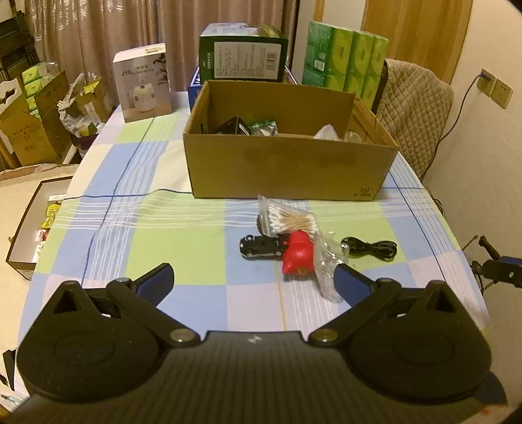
20 millimetres of clearance, enough for the red toy located at <298, 256>? (yes/no) No
Given the black toy car located at <259, 246> and the green carton located at <243, 60>, return the one farther from the camera. The green carton
Tell me which of the open cardboard box located at <287, 170> and the white appliance box located at <142, 86> sits nearer to the lens. The open cardboard box
The red toy located at <298, 256> — depth? No need to be exact. Spell it out. Three hundred millimetres
